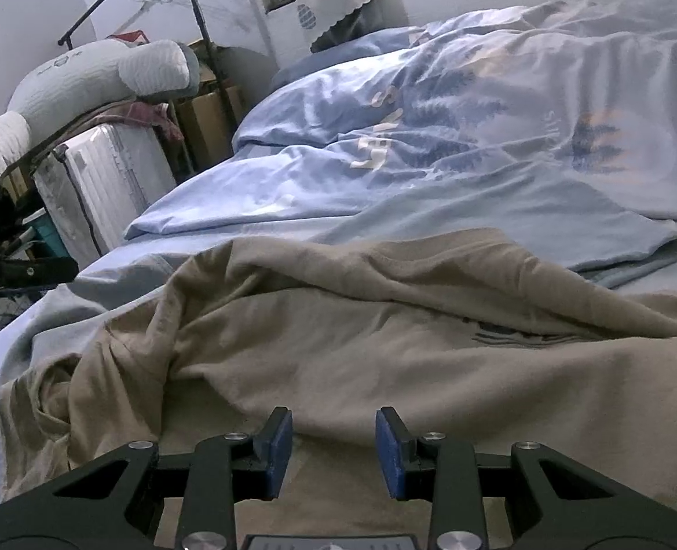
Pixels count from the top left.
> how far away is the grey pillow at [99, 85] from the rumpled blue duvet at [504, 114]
111.2 cm
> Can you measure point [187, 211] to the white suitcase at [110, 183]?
45.4 cm
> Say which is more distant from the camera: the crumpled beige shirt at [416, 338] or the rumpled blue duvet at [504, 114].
The rumpled blue duvet
